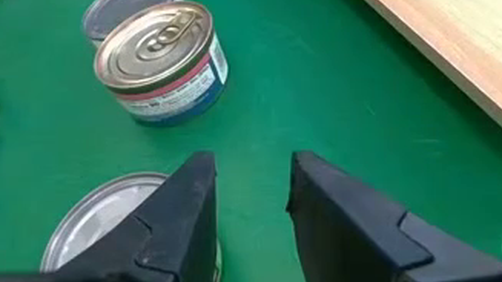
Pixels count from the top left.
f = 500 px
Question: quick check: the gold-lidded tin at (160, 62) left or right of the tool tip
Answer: left

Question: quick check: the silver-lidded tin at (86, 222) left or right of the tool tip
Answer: left

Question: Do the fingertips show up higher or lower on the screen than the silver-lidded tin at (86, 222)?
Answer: Higher.

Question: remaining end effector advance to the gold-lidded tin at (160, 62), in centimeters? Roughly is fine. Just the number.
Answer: 20

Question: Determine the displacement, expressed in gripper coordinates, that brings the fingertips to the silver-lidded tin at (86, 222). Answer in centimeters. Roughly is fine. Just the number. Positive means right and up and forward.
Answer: (-7, -10, 12)

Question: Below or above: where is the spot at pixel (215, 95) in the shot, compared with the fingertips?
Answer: Above.

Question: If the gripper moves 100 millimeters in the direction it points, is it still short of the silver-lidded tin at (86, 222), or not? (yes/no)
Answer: Yes.

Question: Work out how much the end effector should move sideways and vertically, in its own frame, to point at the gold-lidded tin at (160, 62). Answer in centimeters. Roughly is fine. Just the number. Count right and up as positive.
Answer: (-4, -4)

